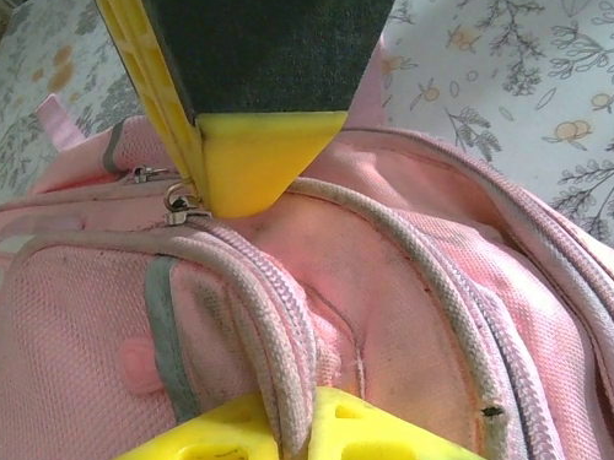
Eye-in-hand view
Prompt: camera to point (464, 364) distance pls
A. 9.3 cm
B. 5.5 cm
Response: A.

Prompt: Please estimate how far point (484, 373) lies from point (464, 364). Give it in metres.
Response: 0.004 m

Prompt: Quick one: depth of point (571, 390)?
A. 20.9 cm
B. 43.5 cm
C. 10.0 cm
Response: C.

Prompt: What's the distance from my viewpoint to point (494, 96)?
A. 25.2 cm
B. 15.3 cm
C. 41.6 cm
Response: A.

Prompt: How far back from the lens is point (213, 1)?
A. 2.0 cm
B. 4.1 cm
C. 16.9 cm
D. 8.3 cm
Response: D.

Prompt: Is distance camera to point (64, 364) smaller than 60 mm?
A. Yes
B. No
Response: B.

